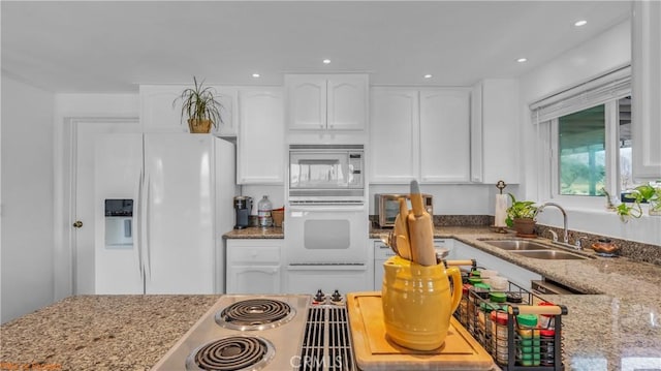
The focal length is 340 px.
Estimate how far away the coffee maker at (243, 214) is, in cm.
316.6
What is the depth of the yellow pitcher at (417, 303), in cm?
65.3
